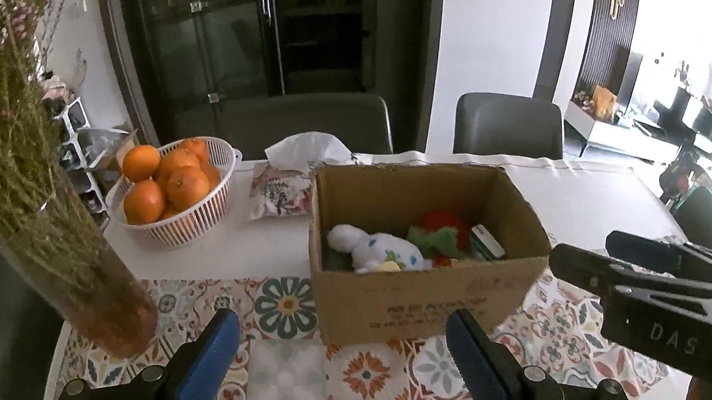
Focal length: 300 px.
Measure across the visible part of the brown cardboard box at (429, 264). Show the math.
True size ≈ 19.9 cm
Endpoints: (428, 165), (431, 335)
Size in the image = √((431 - 428)² + (335 - 165)²) = 170 px
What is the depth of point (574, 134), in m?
2.08
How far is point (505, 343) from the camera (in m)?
0.34
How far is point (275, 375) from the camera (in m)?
0.33
